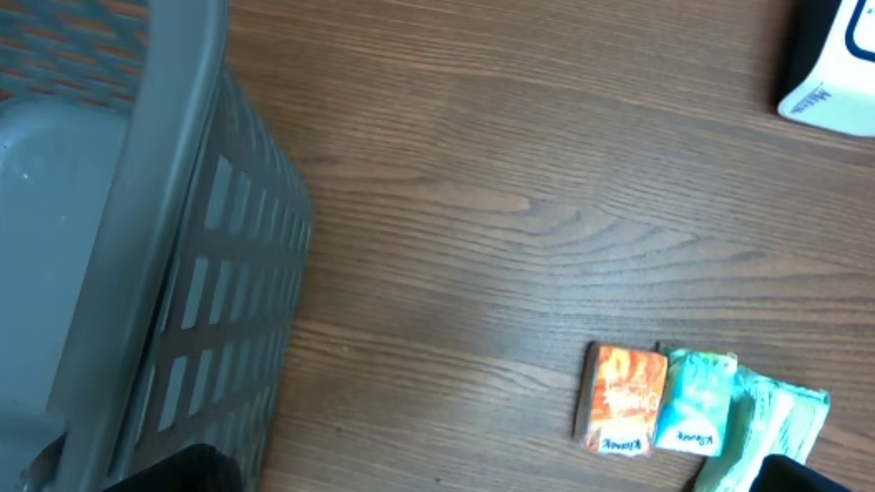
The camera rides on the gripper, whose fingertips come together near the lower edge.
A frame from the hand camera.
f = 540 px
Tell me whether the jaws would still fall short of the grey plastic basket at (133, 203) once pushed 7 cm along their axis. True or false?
False.
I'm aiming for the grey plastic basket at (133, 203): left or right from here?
Confirmed: left.
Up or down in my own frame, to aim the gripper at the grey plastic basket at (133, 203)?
You'd move up.
